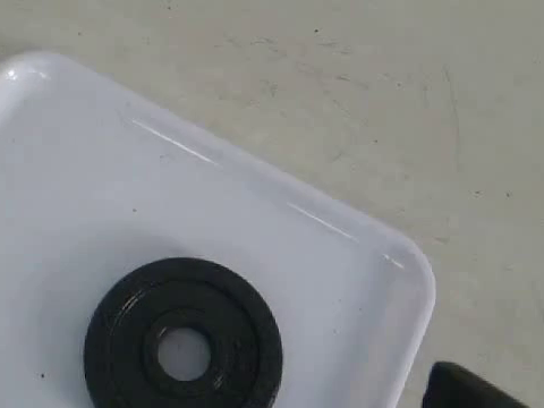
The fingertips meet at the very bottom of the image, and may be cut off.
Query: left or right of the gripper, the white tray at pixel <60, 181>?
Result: Left
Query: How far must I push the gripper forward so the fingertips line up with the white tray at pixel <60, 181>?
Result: 7.6 in
